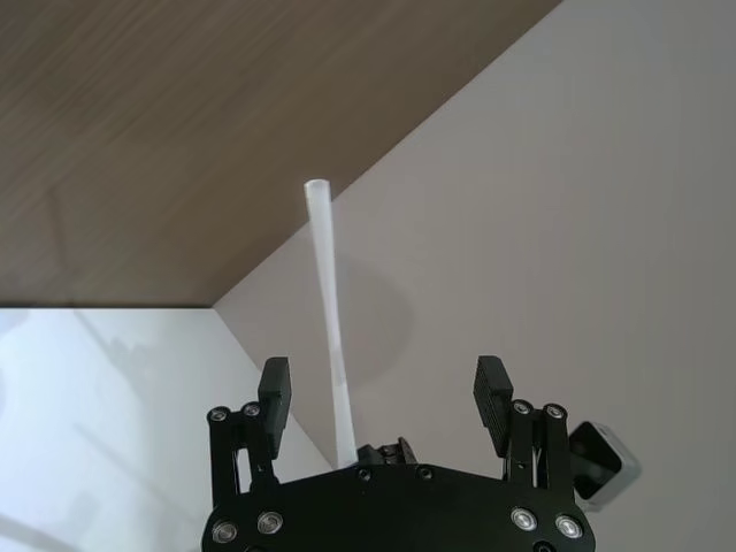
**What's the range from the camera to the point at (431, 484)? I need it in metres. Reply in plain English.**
Looking through the camera, the point at (431, 484) is about 0.133 m away.

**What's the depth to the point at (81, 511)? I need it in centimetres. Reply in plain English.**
From where the picture was taken, the point at (81, 511) is about 34.7 cm away.

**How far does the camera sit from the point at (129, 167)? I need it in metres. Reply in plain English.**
Looking through the camera, the point at (129, 167) is about 0.378 m away.

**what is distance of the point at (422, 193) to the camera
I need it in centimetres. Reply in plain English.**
In camera coordinates, the point at (422, 193) has a depth of 69.4 cm.

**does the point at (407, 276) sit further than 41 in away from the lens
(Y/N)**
N

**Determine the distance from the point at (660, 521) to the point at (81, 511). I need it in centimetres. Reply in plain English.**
Going straight from the point at (660, 521) to the point at (81, 511) covers 69.5 cm.

